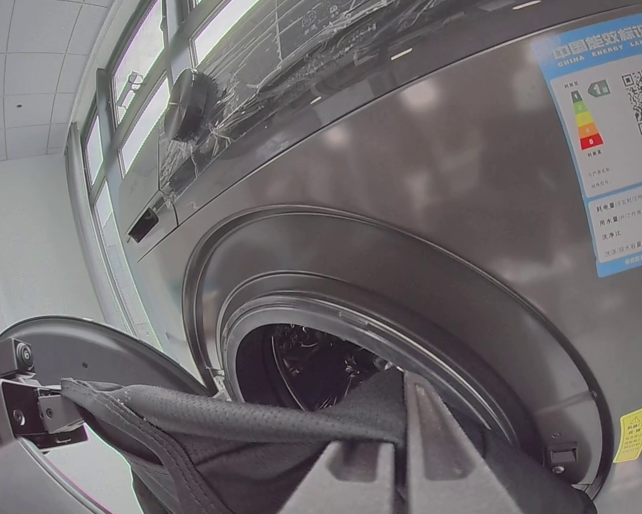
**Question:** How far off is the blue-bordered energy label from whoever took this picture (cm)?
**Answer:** 5.7

